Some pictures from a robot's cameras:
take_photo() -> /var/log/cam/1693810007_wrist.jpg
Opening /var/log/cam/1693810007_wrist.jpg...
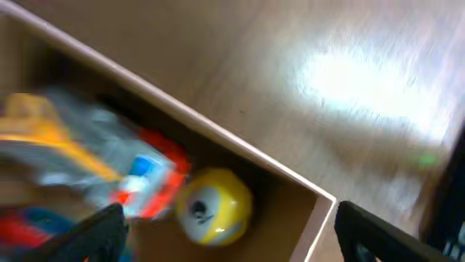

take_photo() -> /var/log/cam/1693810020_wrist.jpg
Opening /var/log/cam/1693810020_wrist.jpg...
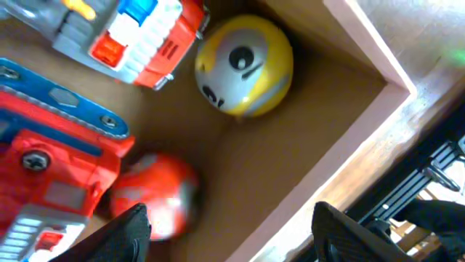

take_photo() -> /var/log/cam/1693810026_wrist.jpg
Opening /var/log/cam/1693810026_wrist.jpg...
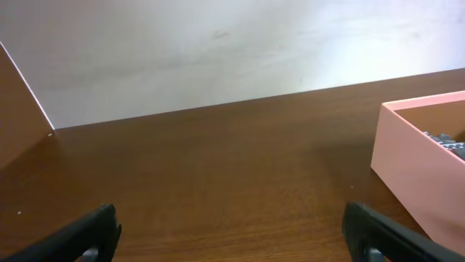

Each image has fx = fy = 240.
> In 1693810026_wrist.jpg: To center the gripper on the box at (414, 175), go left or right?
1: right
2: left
1
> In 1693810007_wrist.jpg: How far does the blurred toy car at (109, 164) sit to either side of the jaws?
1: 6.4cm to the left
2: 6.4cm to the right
1
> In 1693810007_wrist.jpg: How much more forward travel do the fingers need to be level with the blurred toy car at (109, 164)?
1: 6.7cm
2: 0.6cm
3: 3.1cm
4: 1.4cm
3
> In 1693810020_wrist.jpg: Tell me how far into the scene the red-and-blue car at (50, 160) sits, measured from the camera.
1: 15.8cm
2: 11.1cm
2
